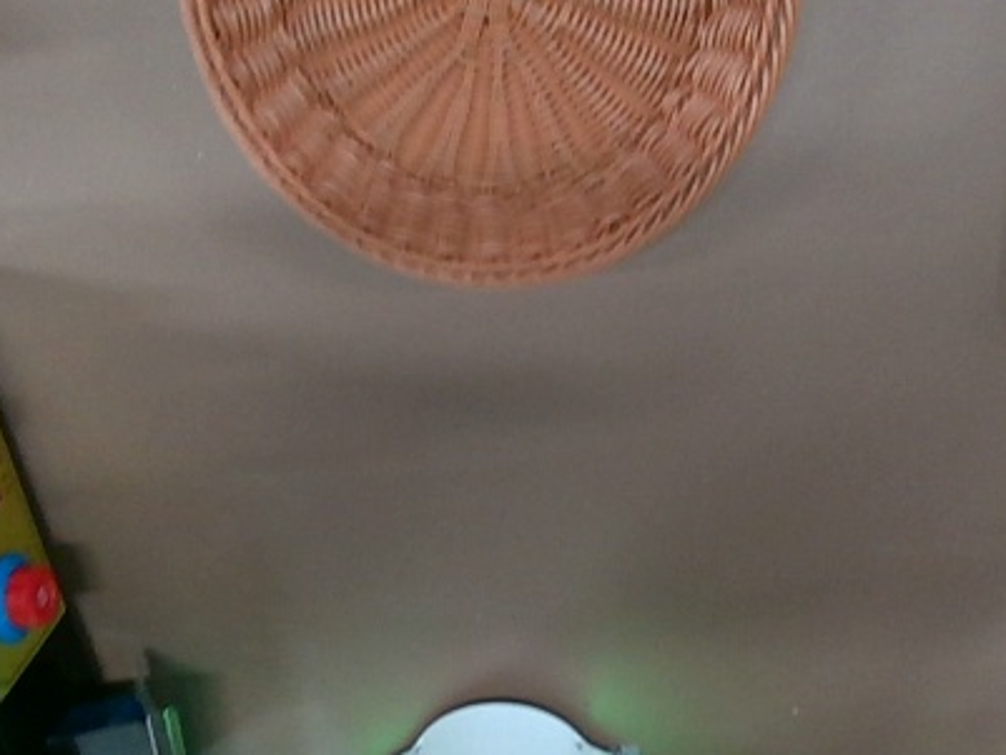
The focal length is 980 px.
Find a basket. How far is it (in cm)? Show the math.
Position in the image: (497, 63)
Edge pixels: (201, 68), (781, 68)
Size in the image = 781 - 201 = 580 px
Actual size ≈ 28.2 cm
Depth = focal length * actual size / size in the image = 980 * 28.2 / 580 = 47.6 cm
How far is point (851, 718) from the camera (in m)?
0.74
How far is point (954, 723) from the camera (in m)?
0.73
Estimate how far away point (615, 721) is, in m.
0.75
